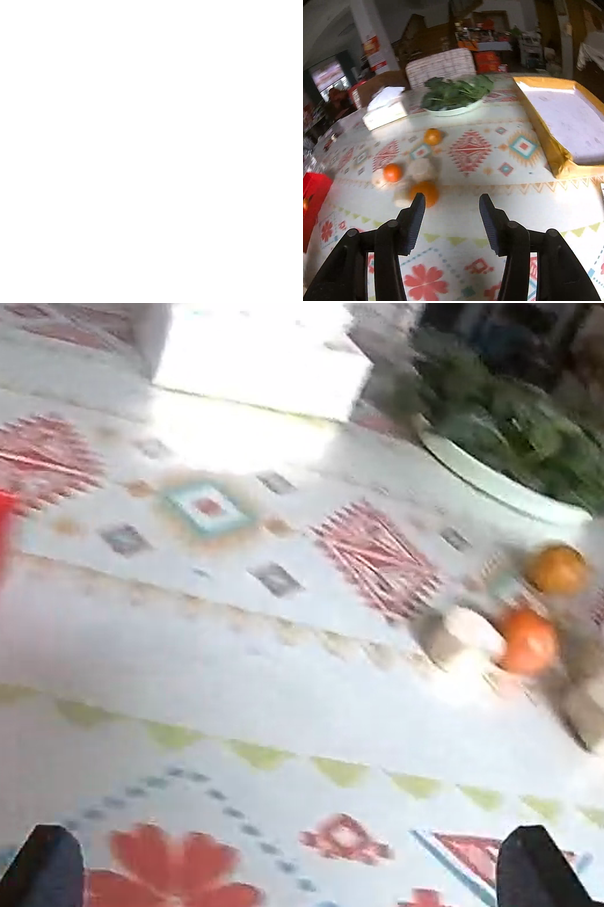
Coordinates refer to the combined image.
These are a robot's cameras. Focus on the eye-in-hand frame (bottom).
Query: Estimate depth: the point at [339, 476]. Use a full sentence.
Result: In camera coordinates, the point at [339, 476] has a depth of 42.3 cm.
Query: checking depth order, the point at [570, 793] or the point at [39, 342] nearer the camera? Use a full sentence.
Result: Checking the point at [570, 793] against the point at [39, 342], the one with less depth is the point at [570, 793].
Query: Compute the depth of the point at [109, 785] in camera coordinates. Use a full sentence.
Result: The distance from the camera to the point at [109, 785] is 20.9 cm.
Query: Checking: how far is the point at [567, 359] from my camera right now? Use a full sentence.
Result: Measured from the camera, the point at [567, 359] is 355.7 cm away.
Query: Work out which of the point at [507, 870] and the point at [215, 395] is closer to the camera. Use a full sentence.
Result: Depth-wise, of the point at [507, 870] and the point at [215, 395], the nearer is the point at [507, 870].
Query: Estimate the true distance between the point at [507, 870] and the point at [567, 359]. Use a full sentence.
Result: Between the point at [507, 870] and the point at [567, 359], the distance is 398.6 cm.
